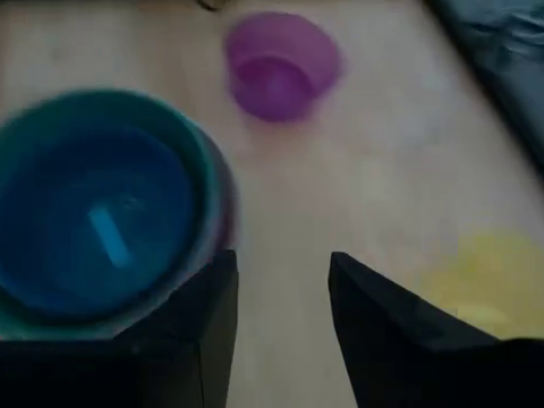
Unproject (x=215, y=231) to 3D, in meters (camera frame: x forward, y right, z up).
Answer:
(0.217, -0.034, -0.017)

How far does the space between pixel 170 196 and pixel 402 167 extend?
0.26m

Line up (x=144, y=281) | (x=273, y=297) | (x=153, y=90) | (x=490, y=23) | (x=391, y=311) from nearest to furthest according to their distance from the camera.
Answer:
(x=391, y=311) → (x=144, y=281) → (x=273, y=297) → (x=153, y=90) → (x=490, y=23)

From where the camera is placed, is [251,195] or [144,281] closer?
[144,281]

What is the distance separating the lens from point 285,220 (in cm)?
33.9

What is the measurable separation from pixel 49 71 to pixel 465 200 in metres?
0.45

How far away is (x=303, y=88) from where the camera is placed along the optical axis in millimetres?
413

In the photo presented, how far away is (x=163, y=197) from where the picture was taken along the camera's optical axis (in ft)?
0.81

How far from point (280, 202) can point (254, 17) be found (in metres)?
0.20

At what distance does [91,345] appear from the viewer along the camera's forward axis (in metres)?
0.04

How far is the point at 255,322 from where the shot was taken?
292 millimetres

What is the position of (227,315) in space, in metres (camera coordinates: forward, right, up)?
(0.084, -0.010, -0.026)

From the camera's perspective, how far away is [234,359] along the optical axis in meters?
0.28

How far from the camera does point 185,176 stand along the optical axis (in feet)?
0.77

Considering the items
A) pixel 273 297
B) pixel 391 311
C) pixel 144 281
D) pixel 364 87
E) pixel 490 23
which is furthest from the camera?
pixel 490 23

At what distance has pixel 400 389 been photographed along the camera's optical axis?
0.07 meters

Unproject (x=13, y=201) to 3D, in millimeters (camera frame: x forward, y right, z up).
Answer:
(213, -160, 2)

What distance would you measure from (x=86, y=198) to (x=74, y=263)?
0.04 m

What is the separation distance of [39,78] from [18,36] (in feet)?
0.21

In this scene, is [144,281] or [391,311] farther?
[144,281]

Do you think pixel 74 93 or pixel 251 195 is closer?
pixel 74 93

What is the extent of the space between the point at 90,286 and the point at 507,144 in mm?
462

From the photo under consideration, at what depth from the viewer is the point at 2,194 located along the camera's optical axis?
0.682 ft
